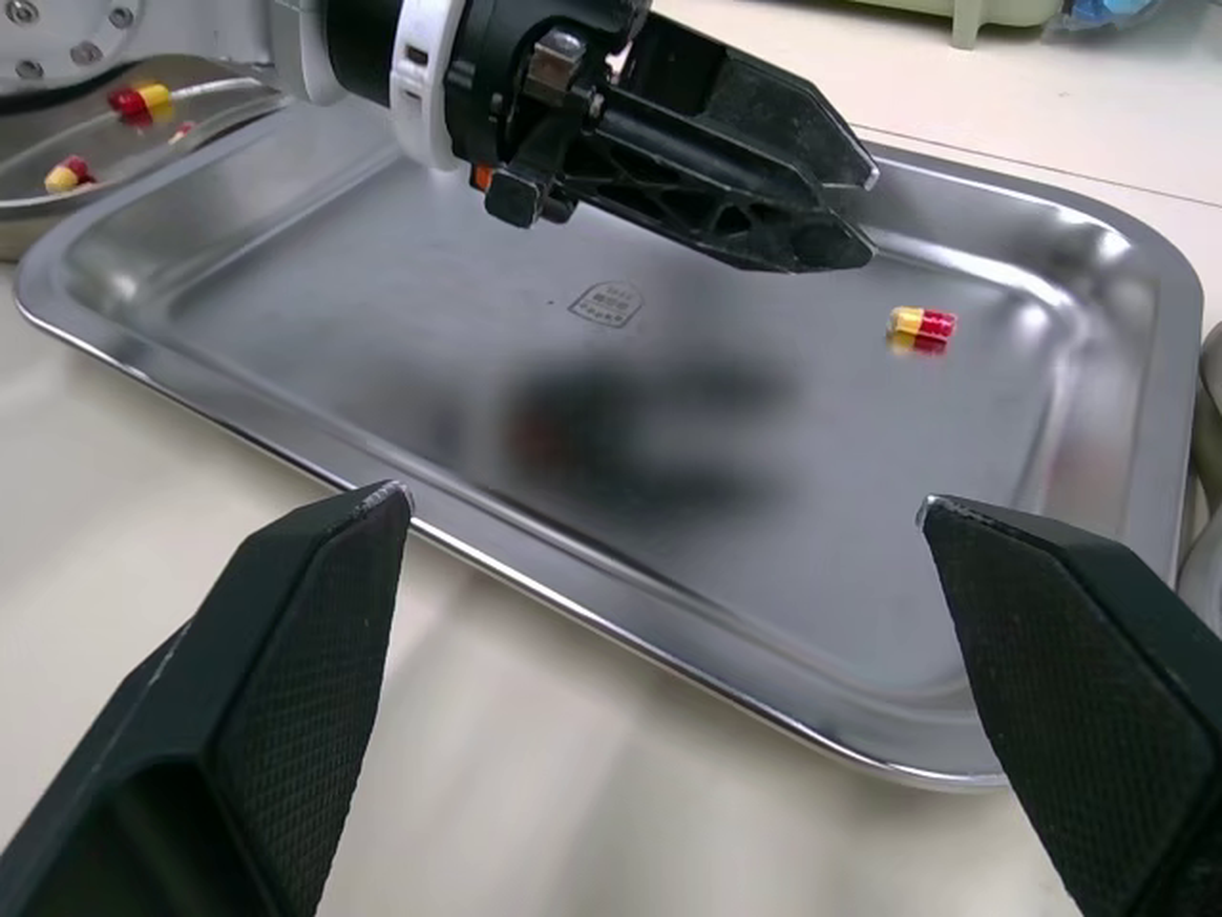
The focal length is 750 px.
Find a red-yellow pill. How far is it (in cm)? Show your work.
Location: (923, 323)
Edges: (890, 319), (953, 326)
Size in the image = √((953 − 890)² + (326 − 319)²) = 63 px
Physical size ≈ 1.9 cm
Distance from the camera = focal length × physical size ÷ size in the image = 750 × 1.9 ÷ 63 = 22.6 cm
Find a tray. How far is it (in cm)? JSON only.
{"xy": [694, 449], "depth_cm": 19.6}
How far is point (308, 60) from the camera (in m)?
0.179
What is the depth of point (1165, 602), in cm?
6.6
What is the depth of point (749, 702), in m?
0.128
